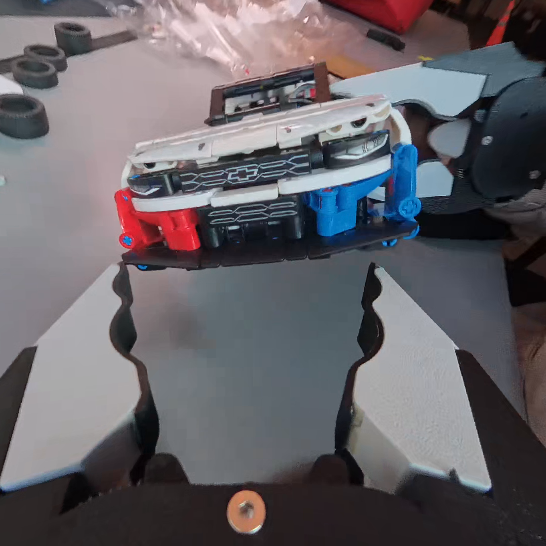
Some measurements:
Which is closer to the camera if you compare the spot at (262,250) and the spot at (510,235)? the spot at (262,250)
Which is farther away in this picture, the spot at (388,76) or the spot at (15,432)? the spot at (388,76)
So how far away from us is the spot at (98,242) in this picture? ~0.236 m
Say the depth of the spot at (87,380). ~0.072 m
What depth does the camera see the spot at (355,162) at? ~0.117 m
Any idea how far the spot at (510,235) is from the spot at (388,76)? ~0.297 m
